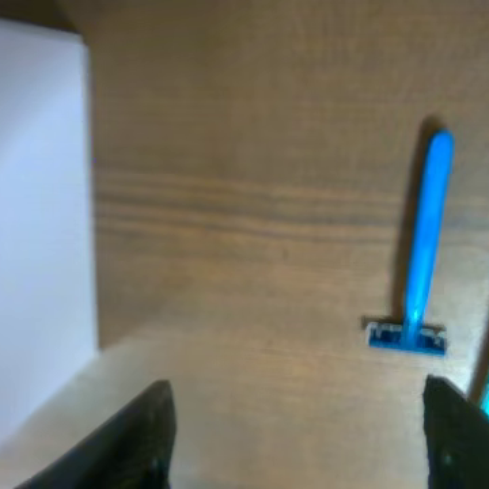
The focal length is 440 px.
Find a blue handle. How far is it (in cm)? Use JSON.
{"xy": [438, 160], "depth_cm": 19.7}
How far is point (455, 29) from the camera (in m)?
0.190
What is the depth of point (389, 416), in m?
0.259
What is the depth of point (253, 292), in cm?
25.1
